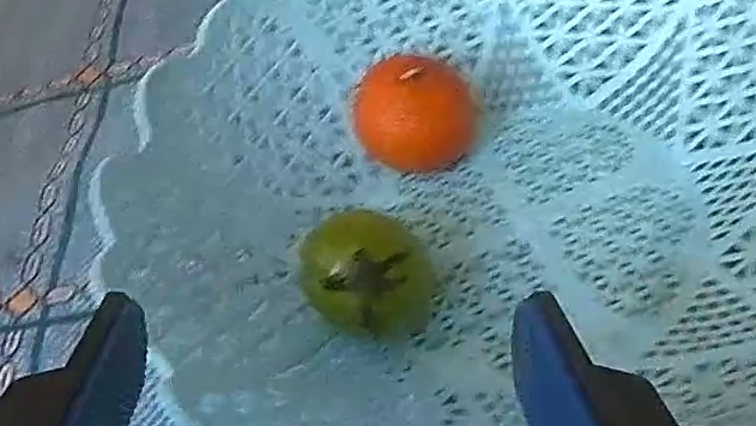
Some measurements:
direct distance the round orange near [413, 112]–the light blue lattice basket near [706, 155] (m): 0.09
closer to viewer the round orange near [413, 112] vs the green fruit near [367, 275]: green fruit
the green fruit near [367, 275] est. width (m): 0.03
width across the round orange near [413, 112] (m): 0.04
